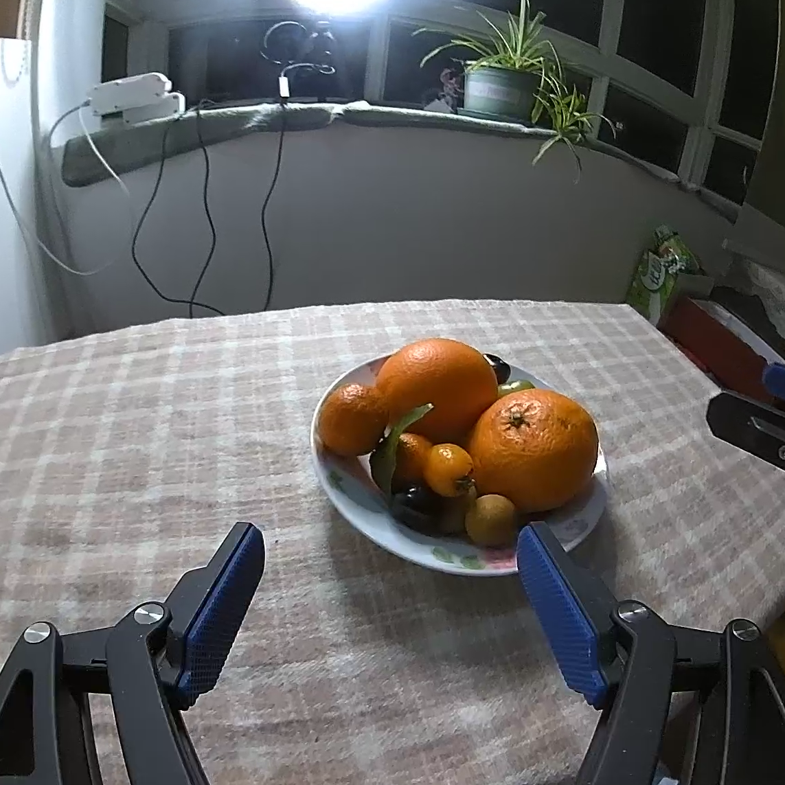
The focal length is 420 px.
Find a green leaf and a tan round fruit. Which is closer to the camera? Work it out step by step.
Green leaf: at (382, 463), depth ≈ 21.4 cm
Tan round fruit: at (492, 519), depth ≈ 19.4 cm
Comparison: 19.4 < 21.4
Answer: tan round fruit
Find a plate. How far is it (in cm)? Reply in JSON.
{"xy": [343, 476], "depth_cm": 22.0}
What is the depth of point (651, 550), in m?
0.223
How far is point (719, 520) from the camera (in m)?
0.240
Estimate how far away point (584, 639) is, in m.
0.068
